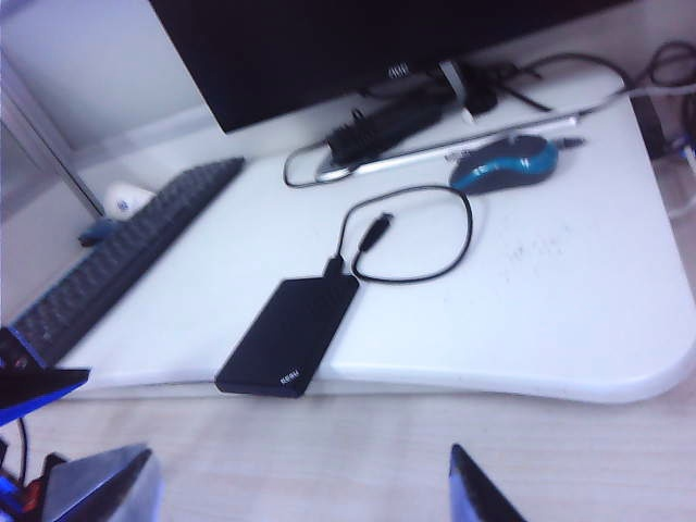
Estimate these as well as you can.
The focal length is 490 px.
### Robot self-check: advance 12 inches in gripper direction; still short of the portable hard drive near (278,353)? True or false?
false

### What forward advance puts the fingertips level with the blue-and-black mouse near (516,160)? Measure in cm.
34.7 centimetres

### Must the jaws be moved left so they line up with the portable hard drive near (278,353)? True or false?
true

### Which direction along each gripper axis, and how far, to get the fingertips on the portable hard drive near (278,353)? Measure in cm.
left by 5.2 centimetres; down by 17.3 centimetres; forward by 21.7 centimetres

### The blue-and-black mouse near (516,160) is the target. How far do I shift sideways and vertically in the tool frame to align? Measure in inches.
right by 5.5 inches; down by 2.7 inches

